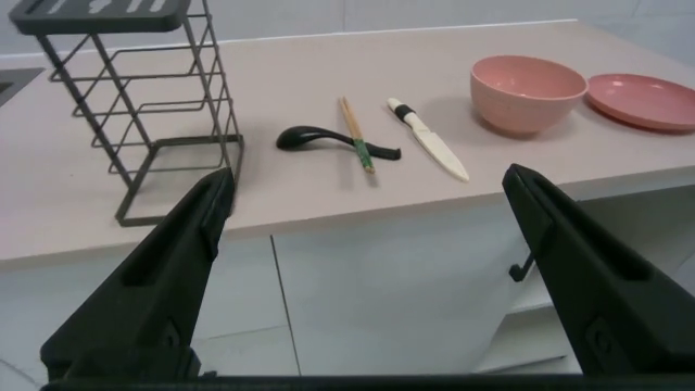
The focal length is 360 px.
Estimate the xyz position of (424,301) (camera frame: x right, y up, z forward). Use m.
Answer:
(0.121, -0.165, 0.563)

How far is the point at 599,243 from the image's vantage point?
0.09 m

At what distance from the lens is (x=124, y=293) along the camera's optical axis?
0.08 metres

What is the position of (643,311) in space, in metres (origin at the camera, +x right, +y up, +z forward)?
(0.058, -0.022, 0.070)

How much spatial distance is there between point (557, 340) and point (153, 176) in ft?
3.36

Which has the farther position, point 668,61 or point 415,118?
point 668,61

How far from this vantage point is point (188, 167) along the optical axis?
1.418 ft

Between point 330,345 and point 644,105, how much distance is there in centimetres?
65.6

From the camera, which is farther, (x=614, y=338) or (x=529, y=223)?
(x=529, y=223)

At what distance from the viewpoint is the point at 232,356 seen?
56.9cm

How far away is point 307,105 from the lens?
22.48 inches

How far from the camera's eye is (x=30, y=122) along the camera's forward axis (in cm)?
53.1

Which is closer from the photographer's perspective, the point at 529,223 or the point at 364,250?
the point at 529,223

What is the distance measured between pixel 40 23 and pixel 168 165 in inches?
8.21

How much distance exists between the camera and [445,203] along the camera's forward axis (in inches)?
15.71

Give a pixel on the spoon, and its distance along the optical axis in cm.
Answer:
[310,138], 46.4 cm

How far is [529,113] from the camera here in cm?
44.8

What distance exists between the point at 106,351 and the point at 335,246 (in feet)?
1.20
